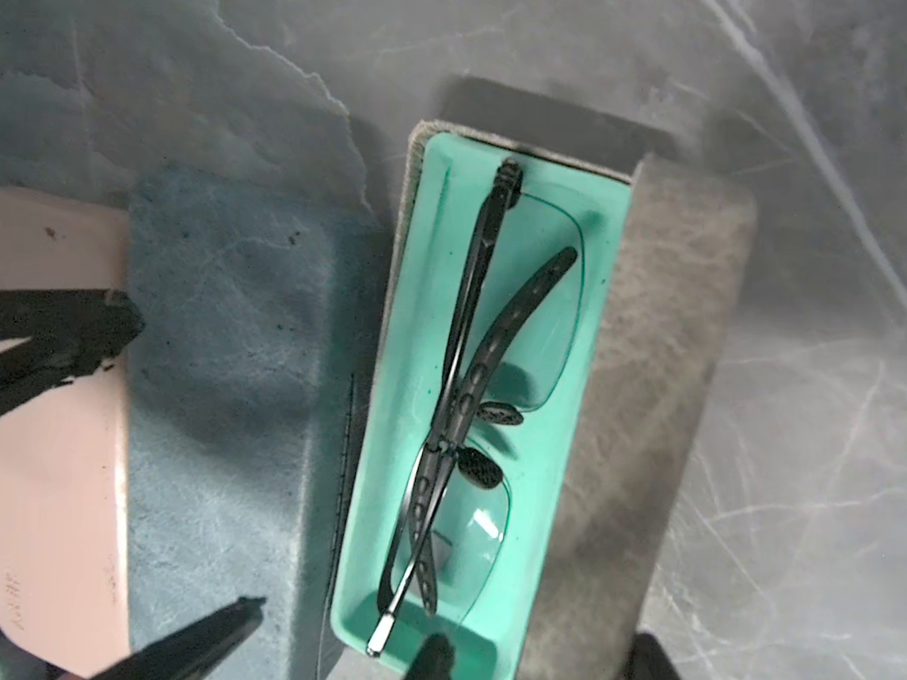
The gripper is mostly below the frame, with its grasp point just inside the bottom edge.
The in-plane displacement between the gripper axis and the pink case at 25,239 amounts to 15.0 centimetres left and 4.7 centimetres up.
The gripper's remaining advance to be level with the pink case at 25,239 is 9.6 centimetres.
